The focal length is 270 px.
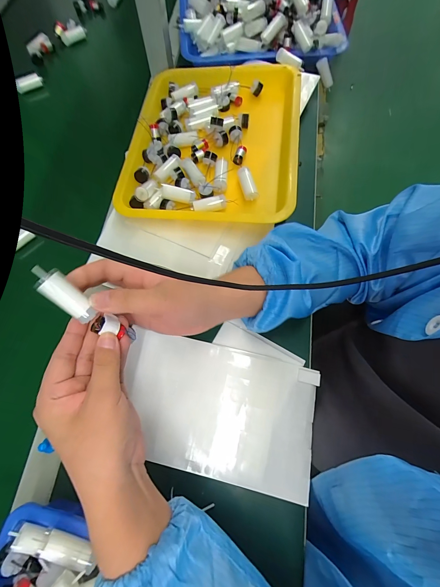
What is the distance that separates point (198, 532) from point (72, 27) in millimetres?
947

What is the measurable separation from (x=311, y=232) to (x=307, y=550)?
1.162 ft

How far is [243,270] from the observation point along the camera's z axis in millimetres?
322

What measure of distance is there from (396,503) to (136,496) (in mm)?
191

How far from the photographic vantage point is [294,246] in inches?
13.08

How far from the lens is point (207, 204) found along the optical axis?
0.390 m

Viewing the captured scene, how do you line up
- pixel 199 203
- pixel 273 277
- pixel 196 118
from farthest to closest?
pixel 196 118 → pixel 199 203 → pixel 273 277

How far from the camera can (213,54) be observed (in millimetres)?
535

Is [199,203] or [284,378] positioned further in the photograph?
[199,203]

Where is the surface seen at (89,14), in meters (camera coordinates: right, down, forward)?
(-0.322, -0.687, 0.665)

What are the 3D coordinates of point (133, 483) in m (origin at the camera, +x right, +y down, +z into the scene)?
(-0.069, 0.153, 0.217)

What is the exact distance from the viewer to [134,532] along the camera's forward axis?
0.657 feet

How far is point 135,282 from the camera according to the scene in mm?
277

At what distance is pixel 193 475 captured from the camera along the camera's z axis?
0.314 m

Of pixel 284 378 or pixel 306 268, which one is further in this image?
pixel 284 378

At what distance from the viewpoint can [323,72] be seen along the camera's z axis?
55.2 centimetres

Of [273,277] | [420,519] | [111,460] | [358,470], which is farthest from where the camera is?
[273,277]

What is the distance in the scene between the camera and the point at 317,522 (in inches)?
11.65

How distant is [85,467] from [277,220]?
0.327 m

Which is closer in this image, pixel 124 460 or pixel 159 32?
pixel 124 460

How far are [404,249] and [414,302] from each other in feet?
0.184

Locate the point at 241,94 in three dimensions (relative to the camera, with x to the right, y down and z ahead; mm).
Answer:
(38, -351, 477)

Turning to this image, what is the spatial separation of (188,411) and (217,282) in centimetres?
18.3
